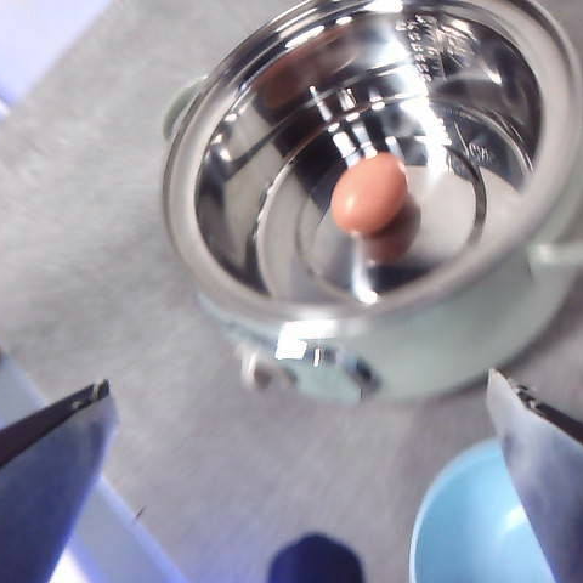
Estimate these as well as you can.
Is the reddish-brown egg @ (369, 194) on the gripper's line, within 2 centimeters?
=> No
How far ahead along the tool axis is the reddish-brown egg @ (369, 194) from the TCP? Tell me briefly.
=> 22.3 centimeters forward.
